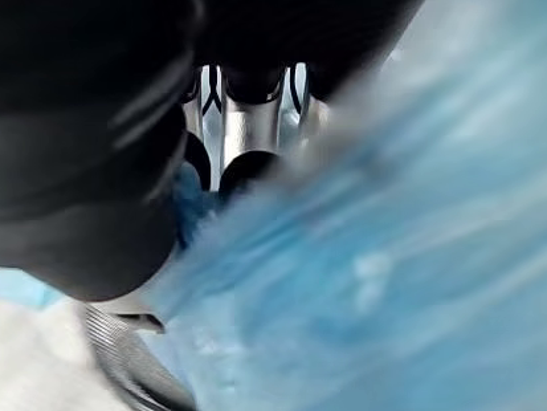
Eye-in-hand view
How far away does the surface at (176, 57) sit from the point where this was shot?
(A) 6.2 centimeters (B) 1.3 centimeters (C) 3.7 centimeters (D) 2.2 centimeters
(A)
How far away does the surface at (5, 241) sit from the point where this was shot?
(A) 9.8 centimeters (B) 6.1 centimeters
(B)
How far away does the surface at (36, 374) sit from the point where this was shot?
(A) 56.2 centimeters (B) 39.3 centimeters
(A)
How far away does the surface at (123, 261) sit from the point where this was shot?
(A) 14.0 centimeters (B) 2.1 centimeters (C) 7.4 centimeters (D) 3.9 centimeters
(C)
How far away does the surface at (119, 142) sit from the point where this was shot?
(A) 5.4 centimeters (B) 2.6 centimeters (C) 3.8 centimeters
(A)
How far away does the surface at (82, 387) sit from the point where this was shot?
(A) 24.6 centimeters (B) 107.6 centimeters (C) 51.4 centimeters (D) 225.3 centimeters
(C)
